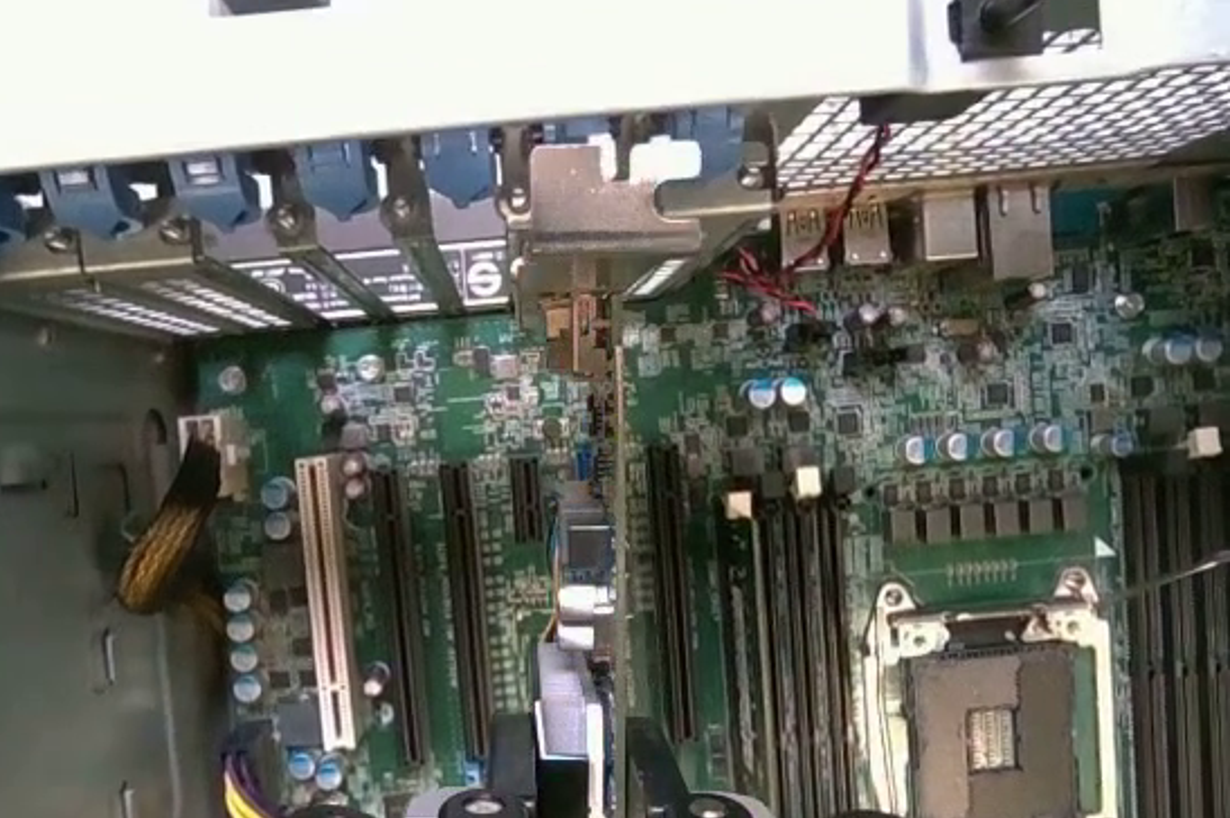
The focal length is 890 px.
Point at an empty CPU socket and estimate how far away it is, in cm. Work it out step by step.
Location: (1006, 724)
Edges: (914, 745), (1071, 739)
Size in the image = √((1071 − 914)² + (745 − 739)²) = 157 px
Actual size ≈ 4.8 cm
Depth = focal length × actual size ÷ size in the image = 890 × 4.8 ÷ 157 = 27.2 cm
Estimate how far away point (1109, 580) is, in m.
0.27
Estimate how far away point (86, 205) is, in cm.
14.3
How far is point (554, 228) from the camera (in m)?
0.13
